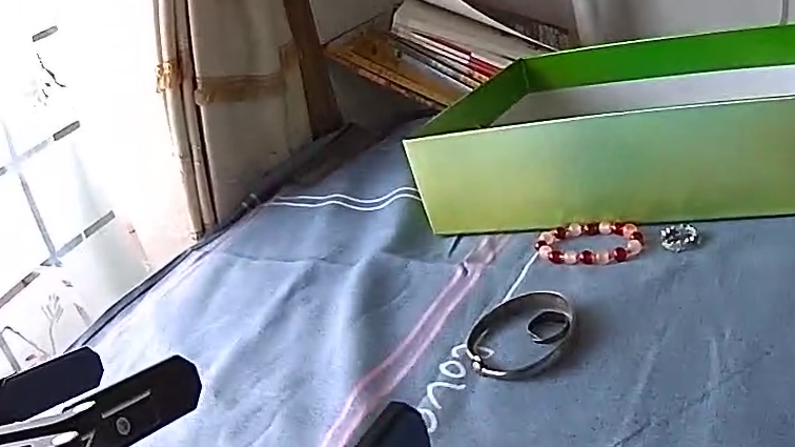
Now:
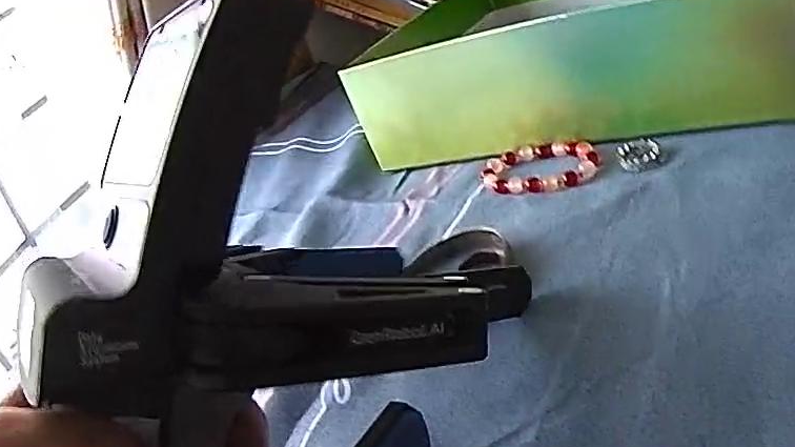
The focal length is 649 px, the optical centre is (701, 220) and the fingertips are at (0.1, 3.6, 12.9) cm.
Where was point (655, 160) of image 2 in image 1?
[693, 242]
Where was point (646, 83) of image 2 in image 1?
[683, 175]
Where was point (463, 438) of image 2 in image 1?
out of view
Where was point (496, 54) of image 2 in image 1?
[551, 141]
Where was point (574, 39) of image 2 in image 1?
[621, 133]
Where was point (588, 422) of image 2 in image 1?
out of view
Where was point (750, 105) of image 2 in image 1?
[774, 199]
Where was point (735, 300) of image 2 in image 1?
[772, 359]
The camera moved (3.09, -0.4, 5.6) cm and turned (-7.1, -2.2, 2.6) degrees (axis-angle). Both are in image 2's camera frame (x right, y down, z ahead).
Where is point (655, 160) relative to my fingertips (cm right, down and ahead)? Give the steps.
In image 1: (693, 242)
Lens distortion: small
Without the rotation = (693, 242) rotated by (7.1, 2.2, -2.6) degrees = (717, 161)
Shift in x = 717 - 655 = 62 px
Pixels from centre = 717 - 701 = 16 px
Depth = (focal length * move right - pixels from centre * move ahead) / shift = (649 * 3.09 - 16 * 5.6) / 62 = (2005.41 - 89.6) / 62 = 1915.81 / 62 = 30.9 cm
Right of the camera = (x - centre x) * depth / focal length = (655 - 701) * 30.9 / 649 = -2.2 cm
Down from the camera = (y - centre y) * depth / focal length = (160 - 220) * 30.9 / 649 = -2.9 cm
Offset = (right, down, depth) - fingertips = (-2.2, -2.9, 30.9) - (0.1, 3.6, 12.9) = (-2.3, -6.5, 18.0) cm
Would closing now pinch that exact spot? no
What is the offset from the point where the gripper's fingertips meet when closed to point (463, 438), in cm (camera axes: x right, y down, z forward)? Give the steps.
In image 1: out of view, so can't triangulate
Depth: about 18.8 cm
Right of the camera: about -7.6 cm
Down from the camera: about 6.9 cm
Offset = (right, down, depth) - fingertips = (-7.6, 6.9, 18.8) - (0.1, 3.6, 12.9) = (-7.7, 3.3, 5.9) cm
Would closing now pinch that exact spot? no
